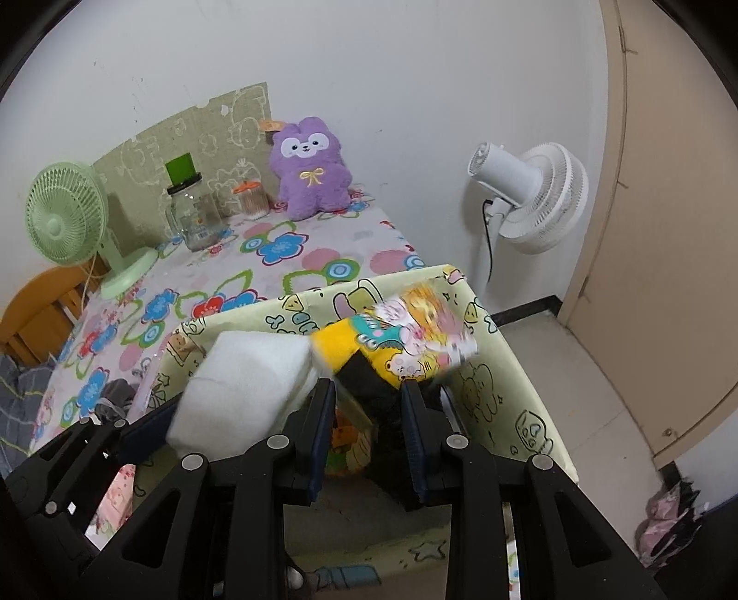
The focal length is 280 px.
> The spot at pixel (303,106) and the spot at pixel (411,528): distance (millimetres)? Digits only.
667
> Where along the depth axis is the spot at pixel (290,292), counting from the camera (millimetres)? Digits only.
332
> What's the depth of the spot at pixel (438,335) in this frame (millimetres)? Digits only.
134
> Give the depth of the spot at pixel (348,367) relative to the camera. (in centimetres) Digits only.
12.0
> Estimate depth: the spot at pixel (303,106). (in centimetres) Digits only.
46.0
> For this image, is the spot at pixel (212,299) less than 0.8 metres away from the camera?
yes
